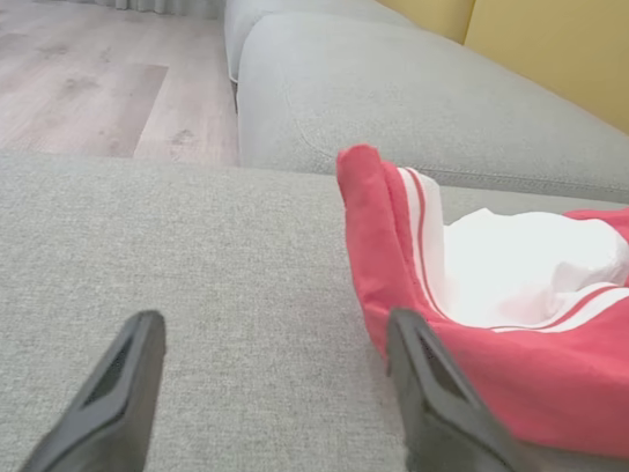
**Question:** Pixel (308, 94) is how far from the camera? Reply in plain English.
**Answer:** It's 81.7 cm away.

**Question:** What is the distance between the camera and pixel (309, 134)? Reply in plain English.
**Answer:** Its depth is about 69.9 cm.

**Question:** Pixel (309, 134) is how far from pixel (470, 27)? Reply in plain English.
**Answer:** I get 115.3 cm.

**Question:** Depth-wise, which is further back, pixel (453, 139) or pixel (313, 429)? Reply in plain English.
**Answer:** Looks like pixel (453, 139).

